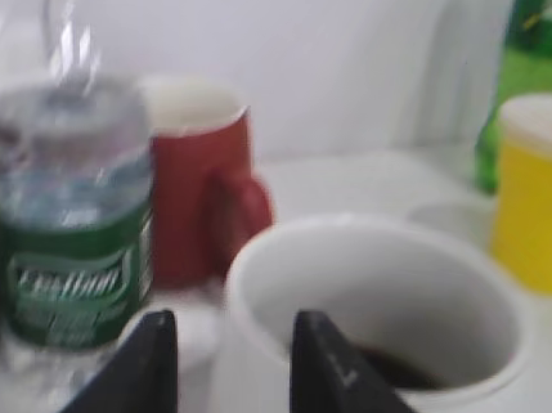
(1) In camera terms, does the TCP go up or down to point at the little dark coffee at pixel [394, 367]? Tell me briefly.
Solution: Looks like down.
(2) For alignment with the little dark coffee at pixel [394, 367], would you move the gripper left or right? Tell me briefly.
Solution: Hmm, right.
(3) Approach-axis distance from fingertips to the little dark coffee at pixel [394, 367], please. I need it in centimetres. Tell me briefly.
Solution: Looks like 7.9 centimetres.
